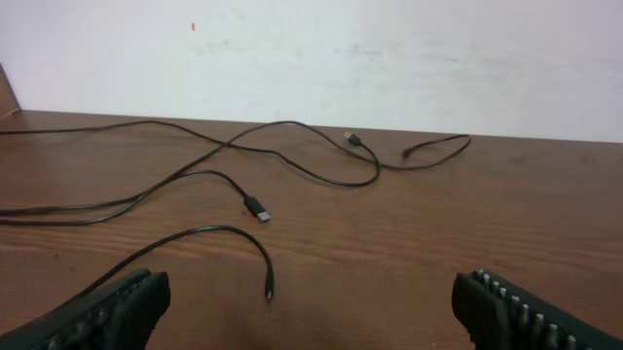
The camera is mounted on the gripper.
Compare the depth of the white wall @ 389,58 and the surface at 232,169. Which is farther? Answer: white wall @ 389,58
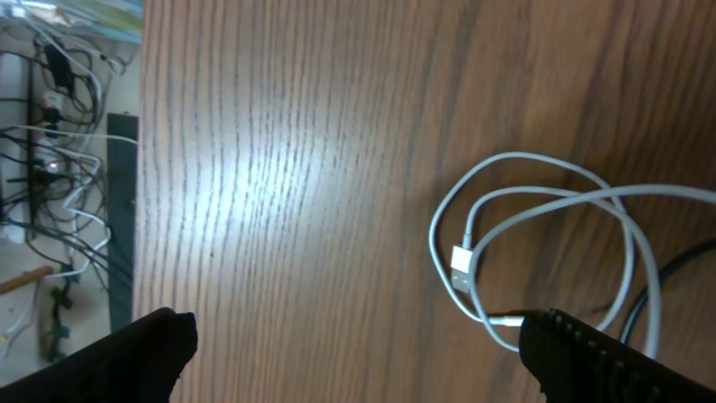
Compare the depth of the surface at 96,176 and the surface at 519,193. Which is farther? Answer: surface at 96,176
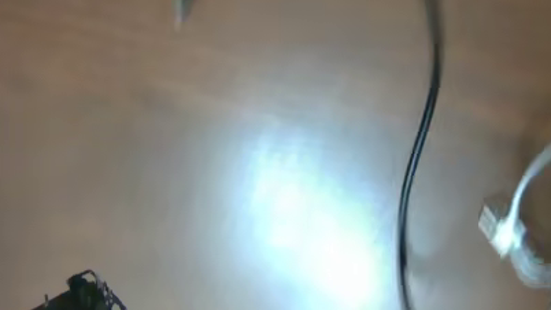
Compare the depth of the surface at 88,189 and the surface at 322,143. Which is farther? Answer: surface at 88,189
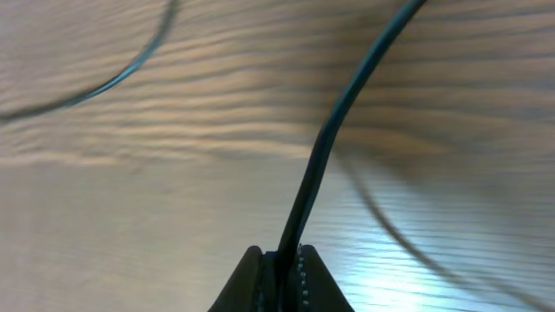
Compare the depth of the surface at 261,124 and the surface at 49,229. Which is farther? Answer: surface at 49,229
